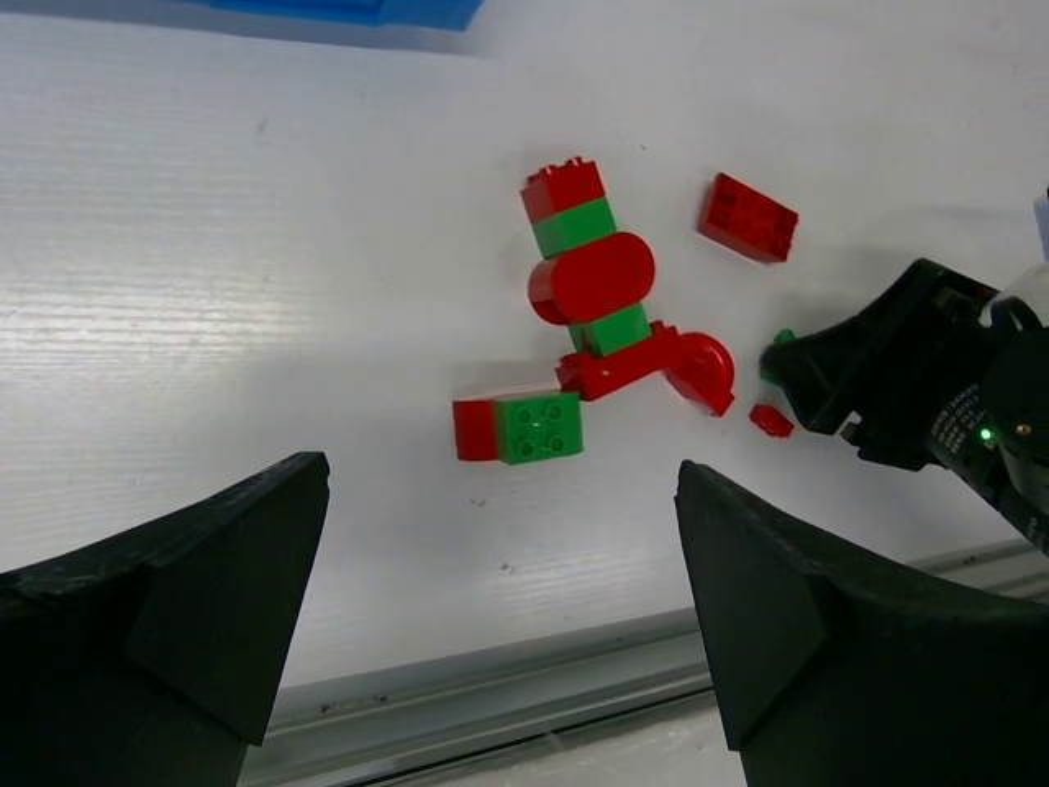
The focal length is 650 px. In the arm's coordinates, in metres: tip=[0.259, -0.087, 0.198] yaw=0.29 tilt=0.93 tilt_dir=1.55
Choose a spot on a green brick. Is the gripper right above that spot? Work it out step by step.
Green brick: at (536, 427)
Going straight down, the gripper lands at: (368, 427)
Gap right in the image ~ 0.074 m
Gap up in the image ~ 0.001 m
Image right, in the arm's axes = (cos(yaw), sin(yaw)) = (cos(0.29), sin(0.29)) = (0.958, 0.286)
Image up, in the arm's axes = (-sin(yaw), cos(yaw)) = (-0.286, 0.958)
Move = gap right * image right + gap up * image up = 0.074 * (0.958, 0.286) + 0.001 * (-0.286, 0.958) = (0.071, 0.022) m
New position = tip + move = (0.259, -0.087) + (0.071, 0.022) = (0.330, -0.065) m
Distance to move = sqrt(0.071**2 + 0.022**2) = 0.074 m
Lined up (within 0.02 m)? 0.074 >= 0.02, so no
